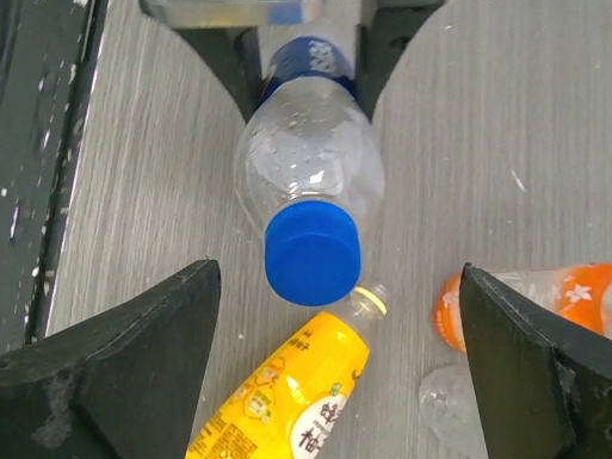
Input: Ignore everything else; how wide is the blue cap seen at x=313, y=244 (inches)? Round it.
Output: 1 in
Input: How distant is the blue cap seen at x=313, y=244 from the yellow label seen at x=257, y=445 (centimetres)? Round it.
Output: 22 cm
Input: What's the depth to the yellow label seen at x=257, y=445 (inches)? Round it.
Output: 13 in
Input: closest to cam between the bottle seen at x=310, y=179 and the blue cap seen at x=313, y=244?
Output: the blue cap
